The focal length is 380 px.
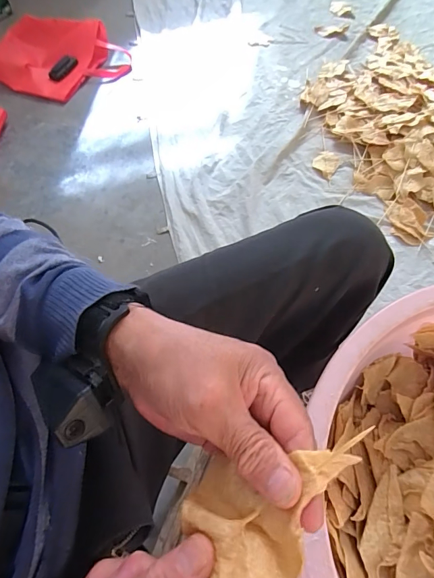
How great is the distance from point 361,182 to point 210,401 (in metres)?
0.92

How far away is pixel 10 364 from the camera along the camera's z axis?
1.090ft

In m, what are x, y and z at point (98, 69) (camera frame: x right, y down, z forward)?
(-0.377, -0.709, 1.223)

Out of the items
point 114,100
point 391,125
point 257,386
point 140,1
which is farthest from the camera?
point 140,1

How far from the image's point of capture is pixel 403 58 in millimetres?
1171

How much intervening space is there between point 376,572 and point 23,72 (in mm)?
1442

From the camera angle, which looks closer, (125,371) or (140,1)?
(125,371)

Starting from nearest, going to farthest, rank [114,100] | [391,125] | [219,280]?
[219,280] < [391,125] < [114,100]

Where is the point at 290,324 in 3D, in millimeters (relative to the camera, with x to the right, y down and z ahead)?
(74, 35, 380)

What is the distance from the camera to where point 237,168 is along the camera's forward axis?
1.04 meters

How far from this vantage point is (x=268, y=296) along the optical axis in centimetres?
37.1

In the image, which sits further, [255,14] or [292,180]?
[255,14]

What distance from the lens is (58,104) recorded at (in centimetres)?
117.3

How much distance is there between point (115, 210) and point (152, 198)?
102 millimetres

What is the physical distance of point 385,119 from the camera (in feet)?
3.29

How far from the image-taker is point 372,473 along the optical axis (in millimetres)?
387

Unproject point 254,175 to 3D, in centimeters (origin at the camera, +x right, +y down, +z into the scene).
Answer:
(10.1, -30.2, 99.9)

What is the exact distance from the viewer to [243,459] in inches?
7.81

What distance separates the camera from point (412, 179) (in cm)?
92.0

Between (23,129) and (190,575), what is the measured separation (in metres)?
1.26

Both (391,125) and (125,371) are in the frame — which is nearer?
(125,371)

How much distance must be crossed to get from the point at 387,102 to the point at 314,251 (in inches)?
35.97

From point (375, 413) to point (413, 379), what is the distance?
5.7 centimetres
